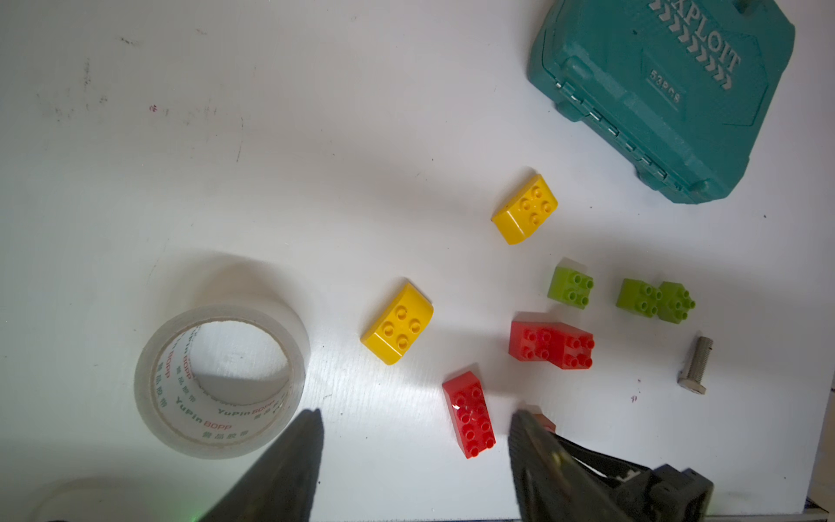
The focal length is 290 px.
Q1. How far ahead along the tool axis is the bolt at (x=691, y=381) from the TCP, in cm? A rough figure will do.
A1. 19

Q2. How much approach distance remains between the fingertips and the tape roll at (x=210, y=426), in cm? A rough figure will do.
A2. 6

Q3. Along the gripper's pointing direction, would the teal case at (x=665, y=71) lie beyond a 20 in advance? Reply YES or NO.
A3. NO.

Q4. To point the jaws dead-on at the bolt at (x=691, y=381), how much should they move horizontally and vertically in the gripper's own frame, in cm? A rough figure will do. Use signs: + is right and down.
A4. [+33, +19]

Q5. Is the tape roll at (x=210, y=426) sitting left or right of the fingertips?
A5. left

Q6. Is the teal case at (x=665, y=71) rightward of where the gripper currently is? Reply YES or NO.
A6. YES.

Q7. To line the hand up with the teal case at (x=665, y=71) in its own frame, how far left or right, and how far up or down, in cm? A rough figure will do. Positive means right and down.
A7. [+22, -11]

